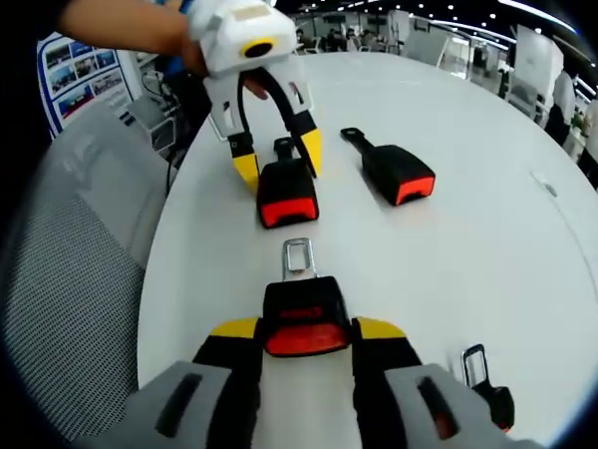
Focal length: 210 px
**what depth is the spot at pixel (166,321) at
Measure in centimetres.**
14.1 cm.

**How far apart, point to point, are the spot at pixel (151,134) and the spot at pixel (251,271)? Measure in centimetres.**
197.4 cm.

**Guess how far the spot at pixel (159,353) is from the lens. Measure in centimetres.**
12.2 cm.

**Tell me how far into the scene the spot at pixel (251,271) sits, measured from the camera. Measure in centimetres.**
16.3 cm.

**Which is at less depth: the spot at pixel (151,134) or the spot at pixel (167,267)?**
The spot at pixel (167,267).

